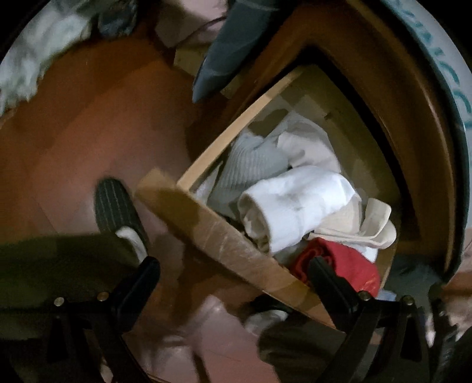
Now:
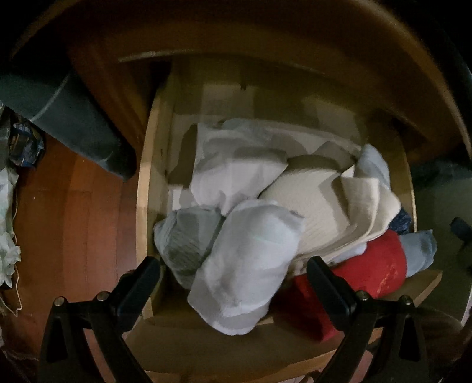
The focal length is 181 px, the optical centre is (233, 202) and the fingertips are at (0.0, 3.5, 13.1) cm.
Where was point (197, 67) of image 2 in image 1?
[315, 82]
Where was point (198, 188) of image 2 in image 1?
[285, 140]
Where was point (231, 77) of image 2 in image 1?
[327, 105]
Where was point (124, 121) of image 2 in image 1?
[265, 64]
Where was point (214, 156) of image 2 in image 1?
[306, 132]
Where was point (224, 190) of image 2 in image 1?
[306, 152]
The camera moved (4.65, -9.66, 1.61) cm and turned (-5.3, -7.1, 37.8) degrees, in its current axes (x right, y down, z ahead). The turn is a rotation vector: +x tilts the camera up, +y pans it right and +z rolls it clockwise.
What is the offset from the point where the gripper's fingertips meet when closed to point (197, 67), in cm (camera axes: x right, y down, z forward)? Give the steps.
Same point in image 1: (315, 82)
Lens distortion: too large to triangulate
Depth by eye ≈ 17.8 cm
Right of the camera ≈ -4.6 cm
Down from the camera ≈ -17.1 cm
From the fingertips = (right, down, depth) − fingertips = (-4.6, -17.1, 17.8) − (0.0, 3.5, 13.1) = (-4.6, -20.6, 4.7) cm
Between the fingers? no
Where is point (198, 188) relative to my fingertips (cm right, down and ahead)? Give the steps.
Same point in image 1: (285, 140)
Lens distortion: too large to triangulate
Depth by eye ≈ 14.7 cm
Right of the camera = (x − centre x) × depth / focal length = (198 − 233) × 14.7 / 181 = -2.8 cm
Down from the camera = (y − centre y) × depth / focal length = (188 − 202) × 14.7 / 181 = -1.1 cm
From the fingertips = (right, down, depth) − fingertips = (-2.8, -1.1, 14.7) − (0.0, 3.5, 13.1) = (-2.8, -4.6, 1.6) cm
Between the fingers? no
